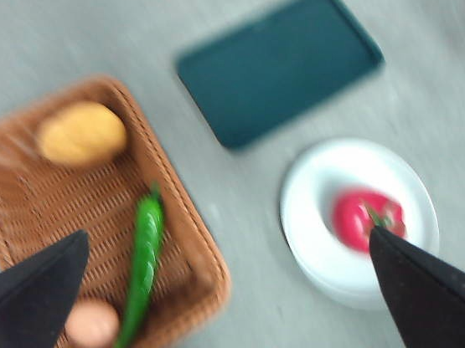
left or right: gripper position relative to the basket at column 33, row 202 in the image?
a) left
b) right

b

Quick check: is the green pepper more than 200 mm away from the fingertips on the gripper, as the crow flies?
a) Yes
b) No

a

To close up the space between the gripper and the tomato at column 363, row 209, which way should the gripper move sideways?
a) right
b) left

a

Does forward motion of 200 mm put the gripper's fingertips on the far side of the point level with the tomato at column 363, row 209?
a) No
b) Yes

a

